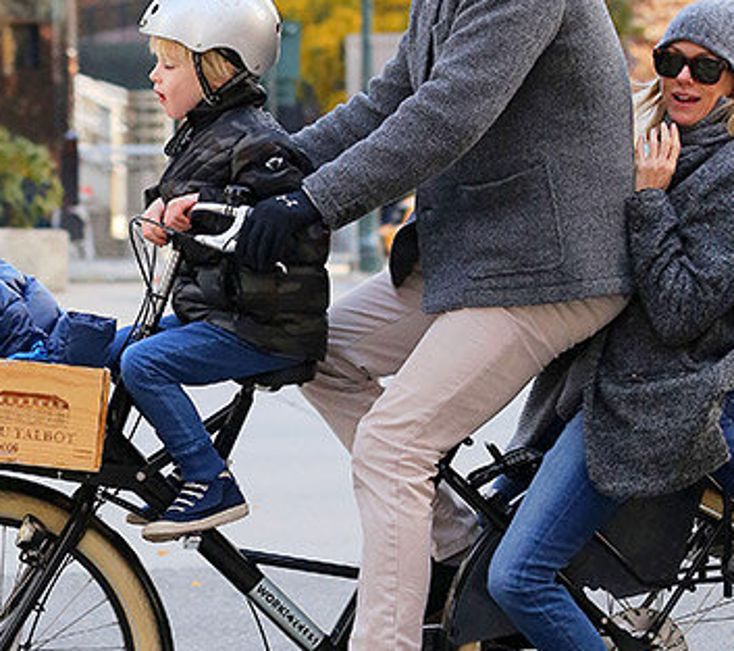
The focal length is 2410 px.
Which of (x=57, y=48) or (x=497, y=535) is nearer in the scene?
(x=497, y=535)

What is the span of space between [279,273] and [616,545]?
915 mm

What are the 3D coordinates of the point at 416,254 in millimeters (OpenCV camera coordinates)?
(99, -141, 4802)

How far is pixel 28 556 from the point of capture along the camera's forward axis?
4.68 meters

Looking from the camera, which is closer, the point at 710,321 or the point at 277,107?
the point at 710,321

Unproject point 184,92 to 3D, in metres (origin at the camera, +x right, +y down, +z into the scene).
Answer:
(-0.35, -0.45, 4.64)

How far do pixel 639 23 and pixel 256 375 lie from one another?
60964mm

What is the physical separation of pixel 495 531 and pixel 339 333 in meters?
0.51

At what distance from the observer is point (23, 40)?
32.9m

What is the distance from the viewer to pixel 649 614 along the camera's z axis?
501cm

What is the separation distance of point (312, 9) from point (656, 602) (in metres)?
36.3

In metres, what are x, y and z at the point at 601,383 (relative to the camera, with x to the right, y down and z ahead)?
(0.46, 0.11, 4.70)

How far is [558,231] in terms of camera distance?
4553 millimetres

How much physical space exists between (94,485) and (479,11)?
3.85 feet

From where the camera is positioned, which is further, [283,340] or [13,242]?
[13,242]

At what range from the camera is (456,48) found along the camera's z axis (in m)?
4.43

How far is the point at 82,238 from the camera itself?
3315 centimetres

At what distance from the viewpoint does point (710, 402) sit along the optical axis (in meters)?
4.64

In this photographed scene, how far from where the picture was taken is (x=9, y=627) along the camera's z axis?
4.70 metres

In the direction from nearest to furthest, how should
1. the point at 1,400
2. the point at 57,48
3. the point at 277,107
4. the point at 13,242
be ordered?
the point at 1,400 → the point at 13,242 → the point at 57,48 → the point at 277,107

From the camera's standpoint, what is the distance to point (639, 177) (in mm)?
4652

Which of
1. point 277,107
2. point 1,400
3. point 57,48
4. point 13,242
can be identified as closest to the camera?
point 1,400

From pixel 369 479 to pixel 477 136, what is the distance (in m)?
0.72
